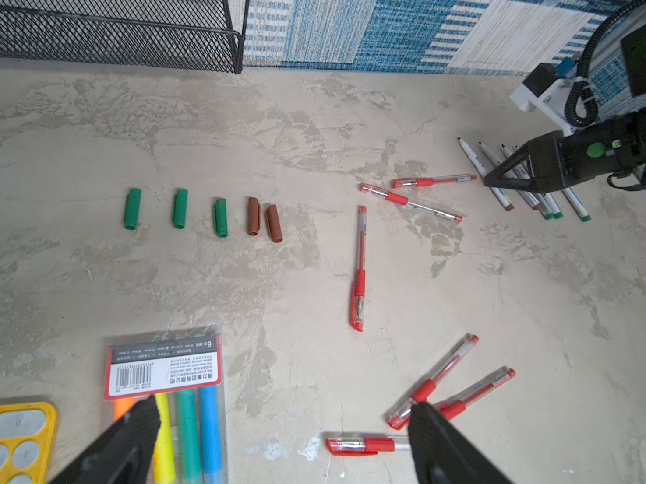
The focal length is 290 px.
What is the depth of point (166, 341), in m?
0.26
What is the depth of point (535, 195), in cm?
45.6
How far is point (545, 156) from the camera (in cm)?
37.0
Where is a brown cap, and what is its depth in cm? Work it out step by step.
Pixel: (271, 216)
Edge pixels: (269, 205), (277, 242)
Apparent size = √((277 − 269)² + (242 − 205)²) = 38 px
Physical size ≈ 4.2 cm
Distance from the camera = focal length × physical size ÷ apparent size = 290 × 4.2 ÷ 38 = 32.1 cm
